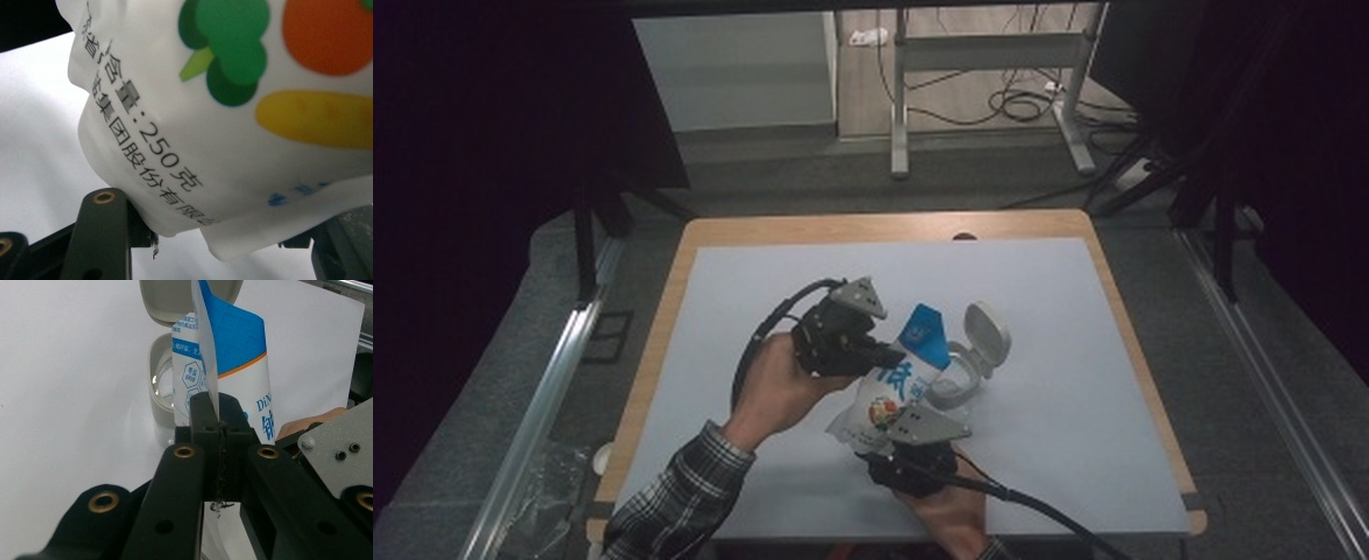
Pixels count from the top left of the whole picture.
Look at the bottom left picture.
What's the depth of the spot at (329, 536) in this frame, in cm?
4.9 centimetres
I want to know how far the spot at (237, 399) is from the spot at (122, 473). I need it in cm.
18.1 centimetres
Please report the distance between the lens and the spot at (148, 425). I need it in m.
0.288 metres
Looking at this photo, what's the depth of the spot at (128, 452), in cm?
27.5 centimetres
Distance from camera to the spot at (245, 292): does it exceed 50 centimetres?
no
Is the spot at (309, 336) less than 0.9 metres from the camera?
yes
